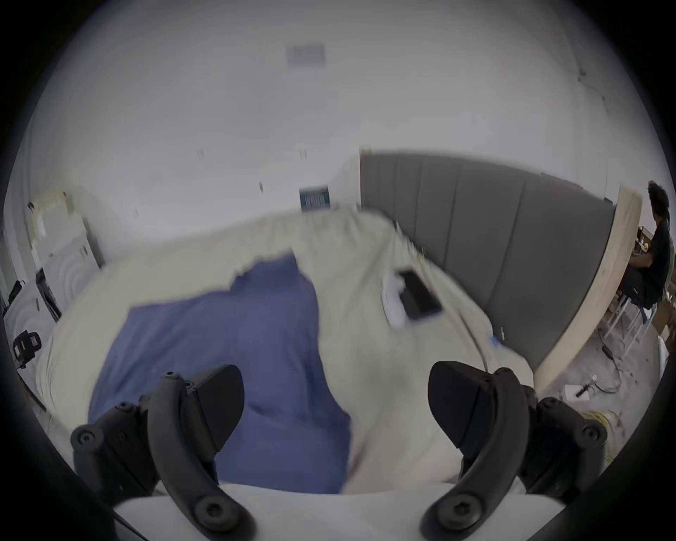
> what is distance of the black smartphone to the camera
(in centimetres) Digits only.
41.6
